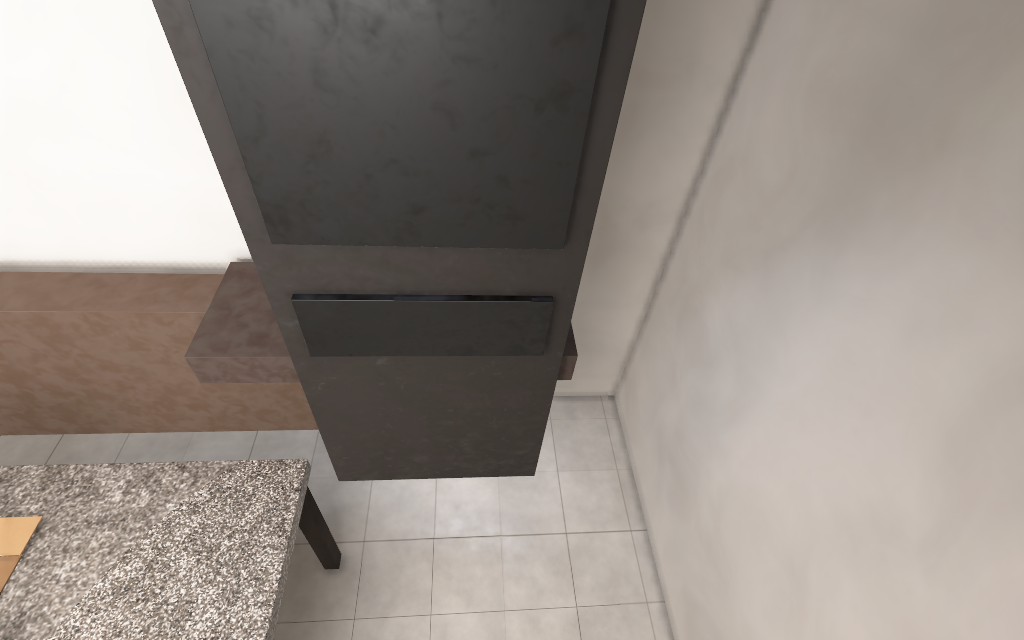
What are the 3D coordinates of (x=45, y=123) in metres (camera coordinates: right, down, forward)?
(-1.006, -0.424, 1.080)

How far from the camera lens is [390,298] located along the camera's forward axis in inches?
37.75

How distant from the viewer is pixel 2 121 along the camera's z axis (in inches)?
42.15

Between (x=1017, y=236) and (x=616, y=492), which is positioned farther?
(x=616, y=492)

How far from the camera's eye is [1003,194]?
0.800 metres

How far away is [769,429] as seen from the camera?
4.608 ft

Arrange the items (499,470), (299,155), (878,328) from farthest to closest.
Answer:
(499,470), (878,328), (299,155)

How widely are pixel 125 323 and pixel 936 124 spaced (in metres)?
1.787

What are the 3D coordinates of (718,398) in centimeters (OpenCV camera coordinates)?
(69.5, 26.4, 168.4)

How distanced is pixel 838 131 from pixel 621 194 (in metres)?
0.790

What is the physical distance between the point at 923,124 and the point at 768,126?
0.510 meters

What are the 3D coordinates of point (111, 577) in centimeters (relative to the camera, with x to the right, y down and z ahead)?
(-102.3, 65.8, 127.8)

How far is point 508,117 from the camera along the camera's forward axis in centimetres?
71.0

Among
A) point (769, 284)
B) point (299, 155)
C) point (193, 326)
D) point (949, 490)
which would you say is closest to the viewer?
point (299, 155)

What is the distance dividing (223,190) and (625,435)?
83.90 inches

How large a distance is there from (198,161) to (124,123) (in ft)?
0.489

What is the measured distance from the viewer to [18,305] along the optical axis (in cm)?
118.6

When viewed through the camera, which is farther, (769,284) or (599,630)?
(599,630)

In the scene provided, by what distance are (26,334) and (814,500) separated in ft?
6.482

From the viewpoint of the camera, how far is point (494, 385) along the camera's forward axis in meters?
1.209

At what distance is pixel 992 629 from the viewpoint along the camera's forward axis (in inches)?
32.06

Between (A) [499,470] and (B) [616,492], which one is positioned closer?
(A) [499,470]

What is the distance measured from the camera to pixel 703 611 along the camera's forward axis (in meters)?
1.782
